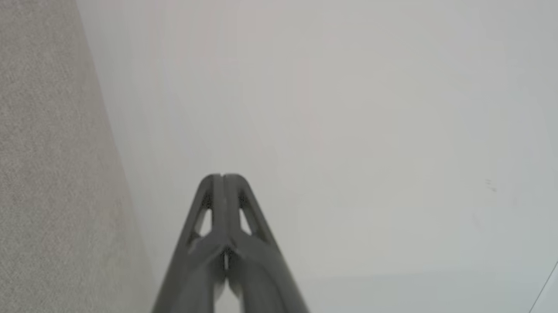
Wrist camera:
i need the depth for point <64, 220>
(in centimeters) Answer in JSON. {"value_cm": 27.8}
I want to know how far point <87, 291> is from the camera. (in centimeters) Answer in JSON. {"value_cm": 31.4}
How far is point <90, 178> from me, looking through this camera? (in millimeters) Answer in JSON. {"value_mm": 338}
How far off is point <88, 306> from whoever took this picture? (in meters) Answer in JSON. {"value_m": 0.313}
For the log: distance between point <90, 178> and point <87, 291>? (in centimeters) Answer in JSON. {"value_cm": 9.9}
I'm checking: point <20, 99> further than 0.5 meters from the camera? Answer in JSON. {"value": false}
